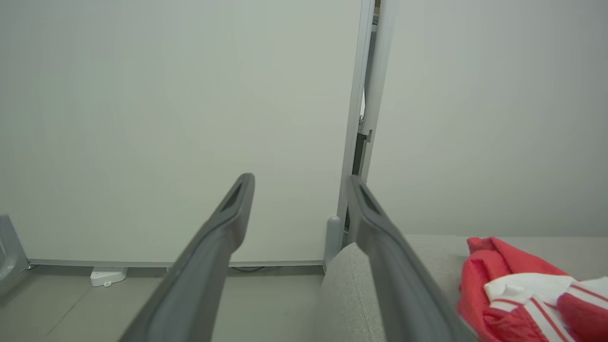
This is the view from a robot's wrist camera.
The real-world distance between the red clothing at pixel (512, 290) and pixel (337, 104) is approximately 18.5 inches.
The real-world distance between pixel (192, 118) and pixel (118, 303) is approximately 22.5 inches.
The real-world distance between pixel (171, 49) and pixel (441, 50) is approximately 24.6 inches.
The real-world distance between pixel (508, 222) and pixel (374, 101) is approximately 25.6 inches.
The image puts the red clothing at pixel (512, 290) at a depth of 8.5 inches.
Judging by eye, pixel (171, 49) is 19.7 inches from the camera.
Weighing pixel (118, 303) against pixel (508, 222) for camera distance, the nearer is pixel (118, 303).
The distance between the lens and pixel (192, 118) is 21.8 inches.
